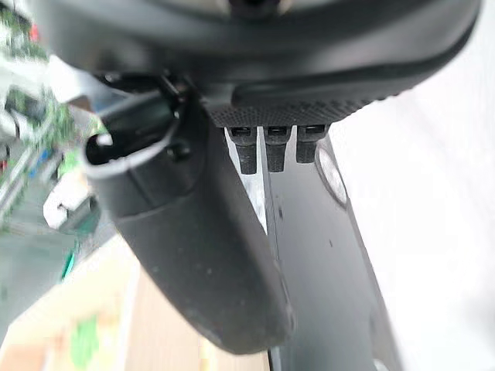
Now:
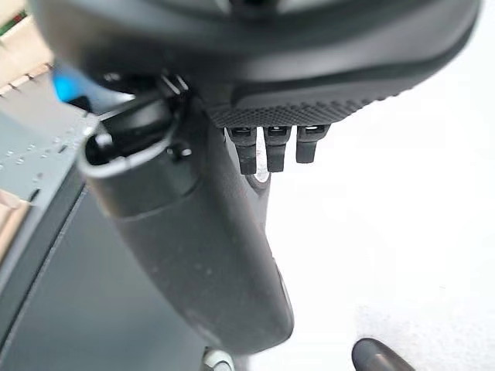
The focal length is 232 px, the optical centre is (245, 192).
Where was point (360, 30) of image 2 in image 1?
on the gripper
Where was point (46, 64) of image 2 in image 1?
hidden
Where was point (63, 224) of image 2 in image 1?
hidden
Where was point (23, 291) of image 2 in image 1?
hidden
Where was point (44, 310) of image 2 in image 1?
hidden
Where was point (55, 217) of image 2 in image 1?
hidden
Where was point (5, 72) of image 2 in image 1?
hidden
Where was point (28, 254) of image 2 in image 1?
hidden
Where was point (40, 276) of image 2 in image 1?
hidden
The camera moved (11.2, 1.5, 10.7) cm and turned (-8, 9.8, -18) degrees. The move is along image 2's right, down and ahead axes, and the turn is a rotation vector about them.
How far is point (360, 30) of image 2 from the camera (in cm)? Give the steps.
Same point in image 1: it moves with the camera, so can't triangulate
Depth by eye ≈ 4.4 cm
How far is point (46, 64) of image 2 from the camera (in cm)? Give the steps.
Same point in image 1: hidden, so can't triangulate
Depth by eye ≈ 33.0 cm
